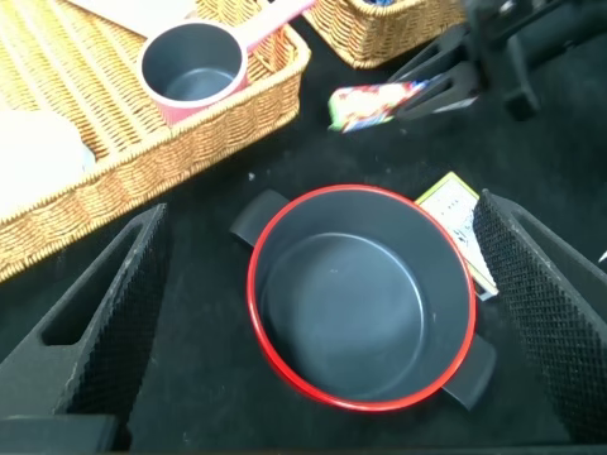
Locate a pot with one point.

362,297

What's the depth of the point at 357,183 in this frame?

approximately 14.5 inches

